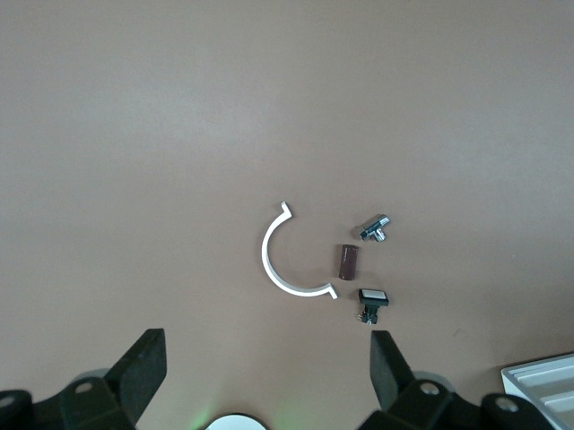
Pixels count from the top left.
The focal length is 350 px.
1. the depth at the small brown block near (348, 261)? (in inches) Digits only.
24.6
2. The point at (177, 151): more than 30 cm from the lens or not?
yes
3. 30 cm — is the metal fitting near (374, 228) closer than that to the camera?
no
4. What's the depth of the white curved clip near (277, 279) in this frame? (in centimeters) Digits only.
63.9
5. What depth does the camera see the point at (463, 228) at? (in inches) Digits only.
24.8
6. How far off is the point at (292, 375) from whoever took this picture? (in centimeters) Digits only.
68.6
